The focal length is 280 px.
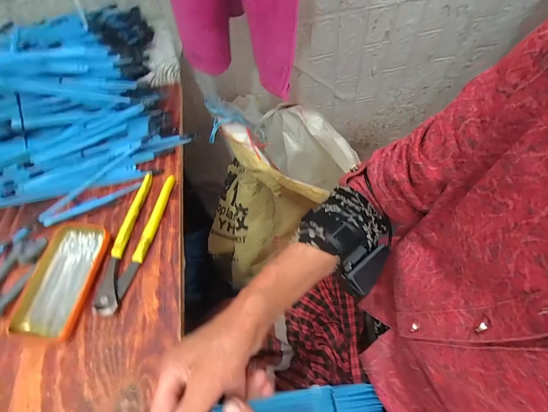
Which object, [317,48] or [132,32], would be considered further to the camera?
[317,48]

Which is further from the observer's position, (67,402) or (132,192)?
(132,192)

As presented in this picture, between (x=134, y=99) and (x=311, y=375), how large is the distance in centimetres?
52.5

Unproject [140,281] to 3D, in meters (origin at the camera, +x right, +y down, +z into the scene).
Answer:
(-0.173, 0.098, 0.371)

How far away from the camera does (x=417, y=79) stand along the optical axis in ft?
3.24

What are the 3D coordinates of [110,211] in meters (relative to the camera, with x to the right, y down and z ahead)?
(-0.246, 0.008, 0.429)

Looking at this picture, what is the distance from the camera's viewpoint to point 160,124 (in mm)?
480

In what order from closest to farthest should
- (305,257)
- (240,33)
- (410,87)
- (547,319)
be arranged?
(547,319), (305,257), (240,33), (410,87)

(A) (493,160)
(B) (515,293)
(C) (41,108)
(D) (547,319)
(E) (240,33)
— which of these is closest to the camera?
(D) (547,319)

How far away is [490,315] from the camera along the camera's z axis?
0.693 ft

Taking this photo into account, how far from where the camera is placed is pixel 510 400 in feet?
0.63

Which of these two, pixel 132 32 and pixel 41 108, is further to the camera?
pixel 132 32

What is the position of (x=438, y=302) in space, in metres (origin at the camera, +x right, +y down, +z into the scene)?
(0.152, 0.089, 0.263)

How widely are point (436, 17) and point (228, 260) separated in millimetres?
965

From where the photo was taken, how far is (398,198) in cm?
30.4

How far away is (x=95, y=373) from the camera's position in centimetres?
32.2

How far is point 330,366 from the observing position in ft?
1.55

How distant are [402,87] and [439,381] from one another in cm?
98.1

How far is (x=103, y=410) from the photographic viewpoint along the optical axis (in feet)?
0.99

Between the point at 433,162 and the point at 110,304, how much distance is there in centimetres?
38.8

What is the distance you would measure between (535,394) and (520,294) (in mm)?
63

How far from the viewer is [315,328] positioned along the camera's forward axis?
497mm

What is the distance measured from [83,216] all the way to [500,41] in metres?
1.27
